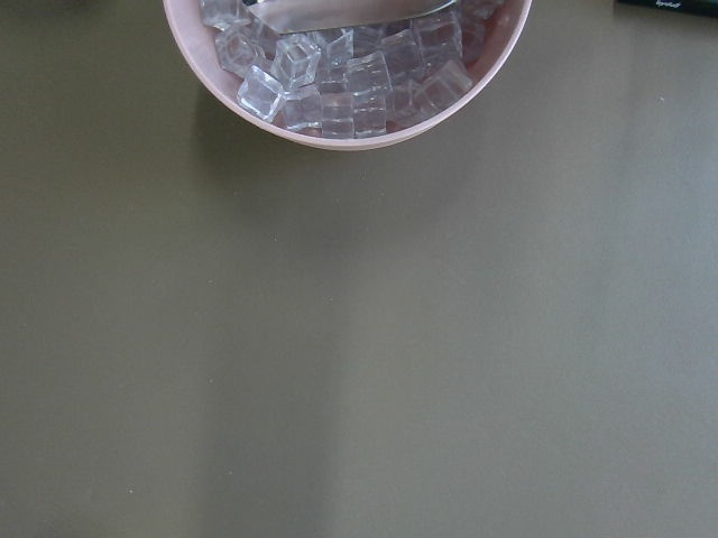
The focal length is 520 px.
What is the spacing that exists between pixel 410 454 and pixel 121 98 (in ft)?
1.052

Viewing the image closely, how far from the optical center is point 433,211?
1.170 ft

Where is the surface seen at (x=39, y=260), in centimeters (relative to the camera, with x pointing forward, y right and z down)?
(36.6, -22.7, -0.5)

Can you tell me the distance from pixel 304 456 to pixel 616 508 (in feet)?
0.688

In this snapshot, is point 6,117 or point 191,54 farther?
point 6,117

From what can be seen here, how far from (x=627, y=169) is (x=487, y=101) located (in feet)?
0.347

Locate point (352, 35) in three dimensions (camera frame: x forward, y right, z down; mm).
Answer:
(304, -4, -136)

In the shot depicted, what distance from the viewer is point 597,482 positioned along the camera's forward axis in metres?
0.343

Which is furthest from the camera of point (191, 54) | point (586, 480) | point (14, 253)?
point (14, 253)

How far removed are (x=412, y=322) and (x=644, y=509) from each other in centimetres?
19.6

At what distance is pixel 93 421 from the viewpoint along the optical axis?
0.359 m

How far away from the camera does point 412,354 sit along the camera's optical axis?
0.353 meters

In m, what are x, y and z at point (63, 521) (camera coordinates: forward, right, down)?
(0.357, -0.205, 0.176)

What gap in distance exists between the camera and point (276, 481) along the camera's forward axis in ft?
1.156

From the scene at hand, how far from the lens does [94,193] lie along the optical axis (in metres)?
0.367

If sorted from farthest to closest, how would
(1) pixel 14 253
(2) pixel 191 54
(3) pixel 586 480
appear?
(1) pixel 14 253, (3) pixel 586 480, (2) pixel 191 54

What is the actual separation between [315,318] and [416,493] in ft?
0.444

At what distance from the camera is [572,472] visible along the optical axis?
13.56 inches

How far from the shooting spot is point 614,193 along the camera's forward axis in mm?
352

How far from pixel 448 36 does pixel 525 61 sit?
8.9cm

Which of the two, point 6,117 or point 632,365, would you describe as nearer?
point 632,365

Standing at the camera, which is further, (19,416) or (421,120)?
(19,416)

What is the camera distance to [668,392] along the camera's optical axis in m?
0.344
